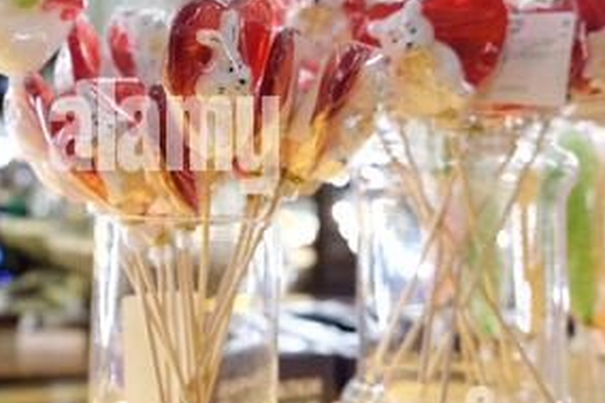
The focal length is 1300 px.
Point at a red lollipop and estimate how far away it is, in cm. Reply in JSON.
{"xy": [589, 9], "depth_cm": 73.0}
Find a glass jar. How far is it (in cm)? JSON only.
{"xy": [463, 288], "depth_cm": 78.5}
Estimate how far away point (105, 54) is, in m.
0.743
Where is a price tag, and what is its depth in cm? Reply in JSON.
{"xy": [535, 60], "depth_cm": 72.0}
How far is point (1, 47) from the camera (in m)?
0.639
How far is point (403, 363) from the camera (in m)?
0.810
